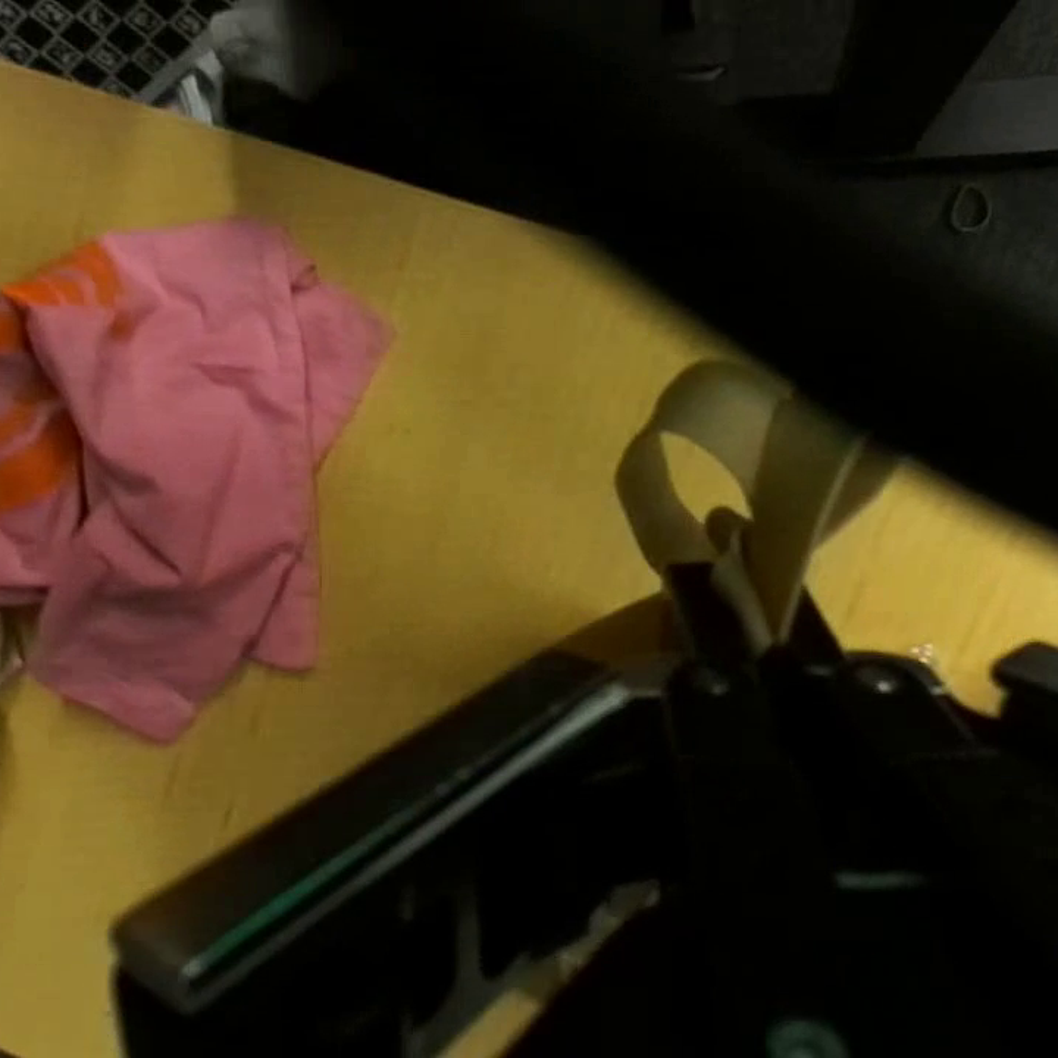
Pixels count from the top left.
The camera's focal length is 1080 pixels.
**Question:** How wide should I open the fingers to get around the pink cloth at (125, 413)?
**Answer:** My estimate is 19.3 centimeters.

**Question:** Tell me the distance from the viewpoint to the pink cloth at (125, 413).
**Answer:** Looks like 41.9 centimeters.

